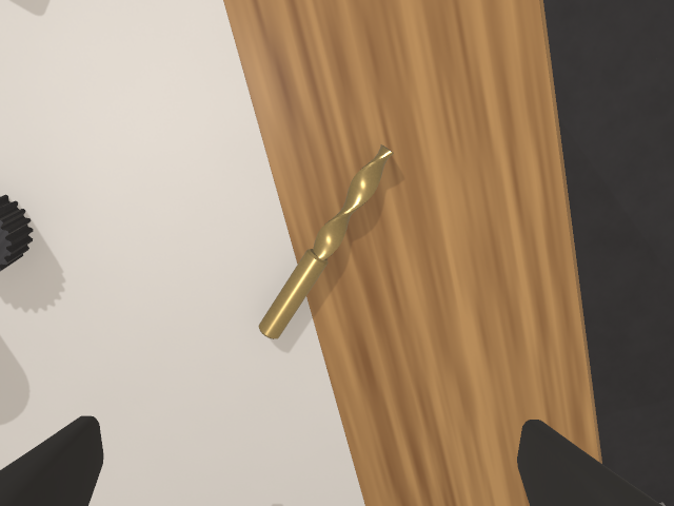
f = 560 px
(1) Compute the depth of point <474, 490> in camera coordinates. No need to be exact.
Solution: approx. 23 centimeters
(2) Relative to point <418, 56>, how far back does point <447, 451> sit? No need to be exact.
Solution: approx. 5 centimeters
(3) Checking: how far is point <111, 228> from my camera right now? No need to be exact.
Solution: approx. 19 centimeters
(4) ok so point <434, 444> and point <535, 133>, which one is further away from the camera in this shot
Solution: point <434, 444>
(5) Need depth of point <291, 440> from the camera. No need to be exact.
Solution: approx. 22 centimeters
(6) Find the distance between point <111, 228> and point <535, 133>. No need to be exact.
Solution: approx. 14 centimeters
